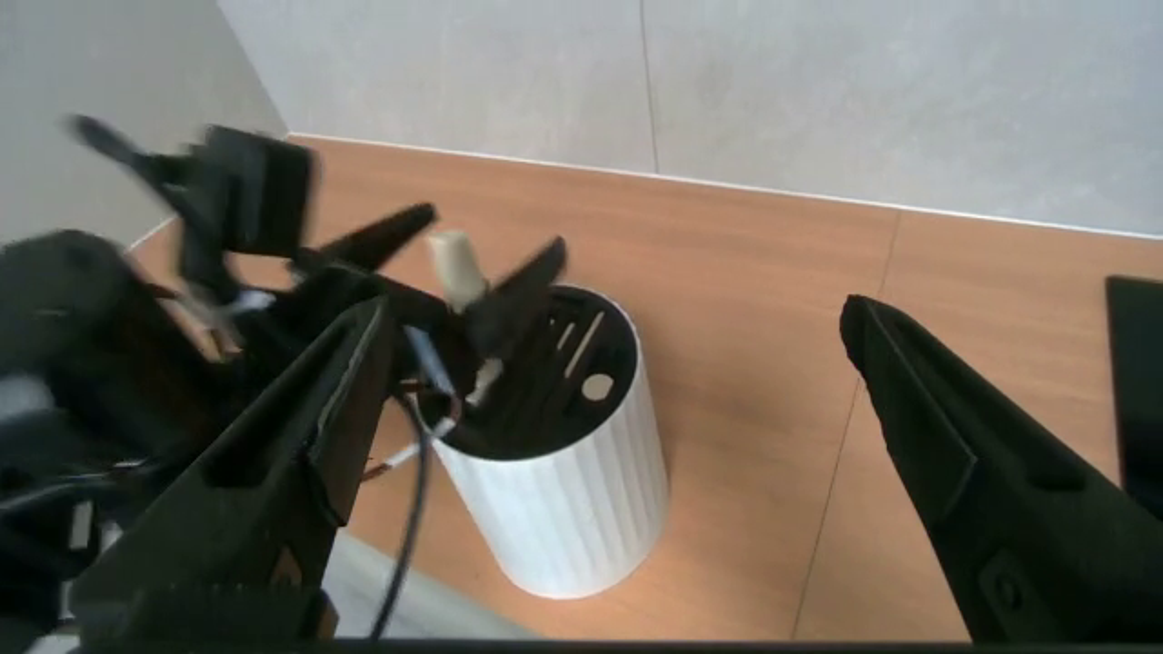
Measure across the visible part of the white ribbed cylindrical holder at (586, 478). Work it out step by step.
Actual span ≈ 13.8 cm
Edges: (485, 535), (658, 439)
Span in the image = √((658 − 485)² + (535 − 439)²) = 198 px
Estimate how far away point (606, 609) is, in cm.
45.9
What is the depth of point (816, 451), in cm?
52.0
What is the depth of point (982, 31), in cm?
57.0
